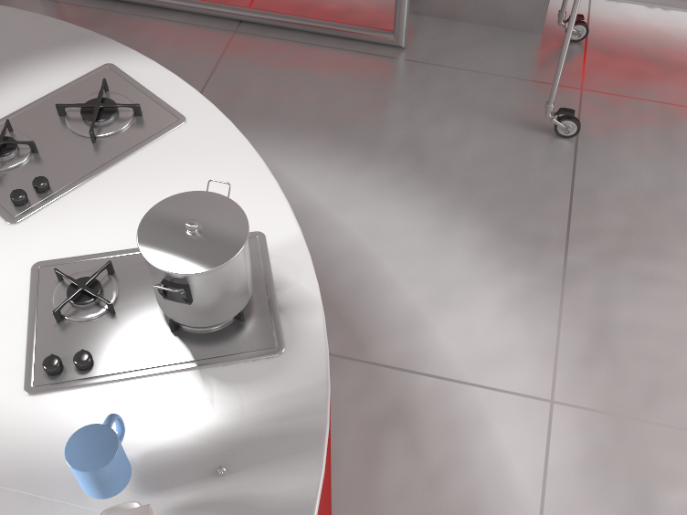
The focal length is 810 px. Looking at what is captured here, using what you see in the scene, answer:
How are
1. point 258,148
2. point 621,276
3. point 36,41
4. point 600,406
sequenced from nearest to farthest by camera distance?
point 36,41
point 600,406
point 621,276
point 258,148

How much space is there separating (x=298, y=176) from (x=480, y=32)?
1.19m

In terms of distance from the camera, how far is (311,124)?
10.4 feet

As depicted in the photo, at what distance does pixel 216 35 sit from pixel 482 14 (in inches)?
45.9

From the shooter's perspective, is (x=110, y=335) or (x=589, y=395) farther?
(x=589, y=395)

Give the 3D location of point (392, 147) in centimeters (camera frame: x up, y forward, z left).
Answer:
(42, 309, -19)

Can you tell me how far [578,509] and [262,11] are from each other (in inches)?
95.4

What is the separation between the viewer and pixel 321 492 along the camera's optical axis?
133cm

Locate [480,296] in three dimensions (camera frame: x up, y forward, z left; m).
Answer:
(-0.13, 2.65, -0.45)

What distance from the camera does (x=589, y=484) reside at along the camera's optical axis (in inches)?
88.1

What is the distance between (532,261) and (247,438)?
5.32ft

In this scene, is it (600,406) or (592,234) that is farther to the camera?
(592,234)

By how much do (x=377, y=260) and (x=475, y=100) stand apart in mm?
935

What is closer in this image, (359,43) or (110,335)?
(110,335)

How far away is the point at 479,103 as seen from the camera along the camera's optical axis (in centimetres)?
326

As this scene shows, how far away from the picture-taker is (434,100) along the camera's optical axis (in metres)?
3.27

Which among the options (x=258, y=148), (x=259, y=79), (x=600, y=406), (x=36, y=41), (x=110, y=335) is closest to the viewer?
(x=110, y=335)

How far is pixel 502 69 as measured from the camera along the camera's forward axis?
3.40m

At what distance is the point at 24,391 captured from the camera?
1.42 metres

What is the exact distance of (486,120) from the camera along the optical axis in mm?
3192

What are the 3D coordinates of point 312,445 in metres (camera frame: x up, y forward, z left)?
(-0.31, 1.36, 0.05)

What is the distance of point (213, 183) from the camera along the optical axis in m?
1.74

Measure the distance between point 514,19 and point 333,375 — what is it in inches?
76.2
